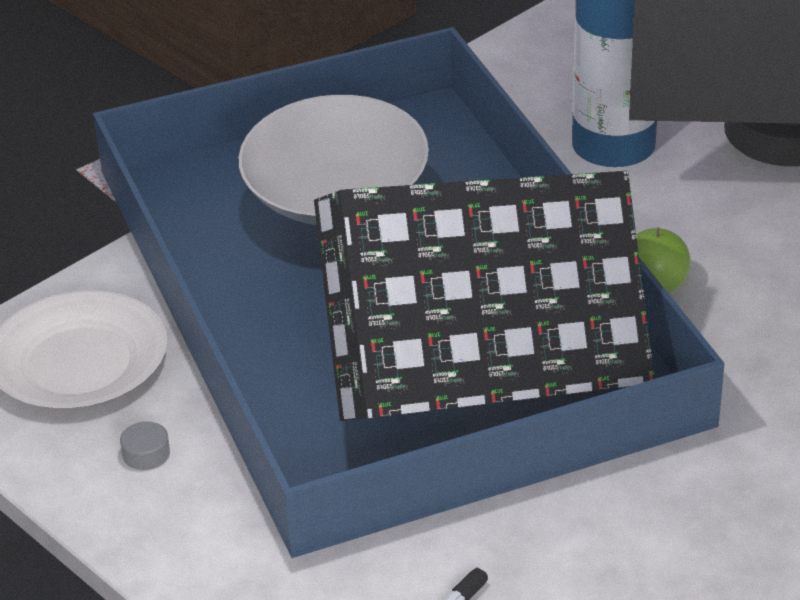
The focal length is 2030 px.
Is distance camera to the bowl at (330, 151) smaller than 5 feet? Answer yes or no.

No

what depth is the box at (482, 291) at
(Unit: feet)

6 feet

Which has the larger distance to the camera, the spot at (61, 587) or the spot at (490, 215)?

The spot at (61, 587)

